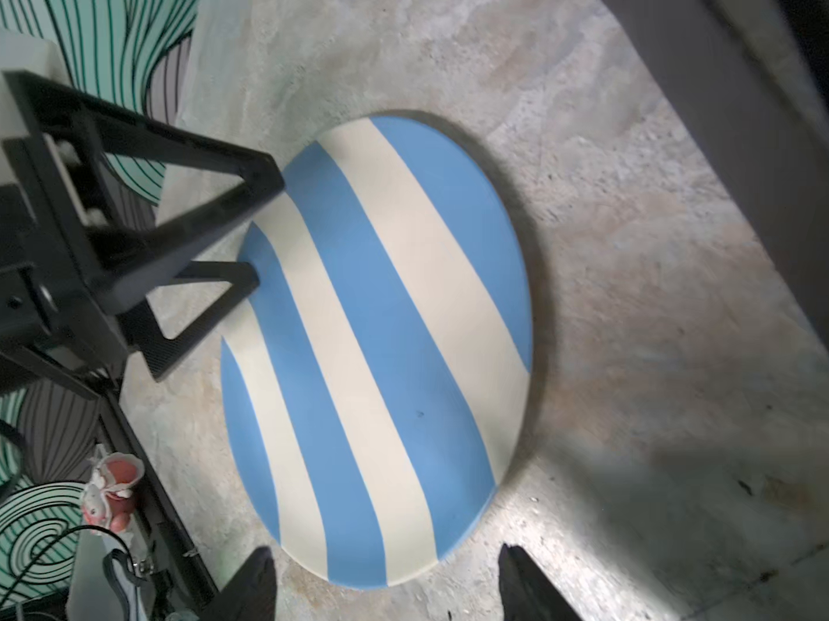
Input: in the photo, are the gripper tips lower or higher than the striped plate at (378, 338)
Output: lower
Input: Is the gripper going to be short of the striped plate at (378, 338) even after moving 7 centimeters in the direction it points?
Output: yes
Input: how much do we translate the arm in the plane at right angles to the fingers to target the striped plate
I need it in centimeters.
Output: left: 0.1 centimeters and up: 1.1 centimeters
